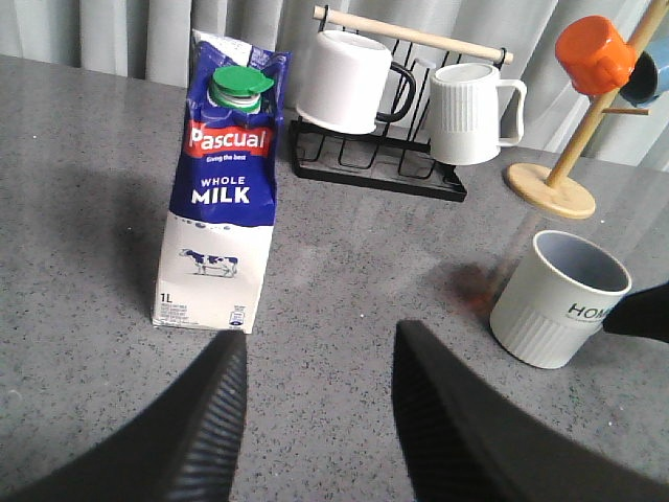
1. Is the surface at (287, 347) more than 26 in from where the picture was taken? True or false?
false
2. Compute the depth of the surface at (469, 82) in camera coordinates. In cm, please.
around 56.1 cm
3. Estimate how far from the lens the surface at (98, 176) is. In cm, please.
around 51.0 cm
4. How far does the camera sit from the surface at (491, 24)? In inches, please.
around 29.3 in
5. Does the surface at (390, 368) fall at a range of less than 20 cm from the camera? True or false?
false
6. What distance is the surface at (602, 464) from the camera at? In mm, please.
around 67 mm
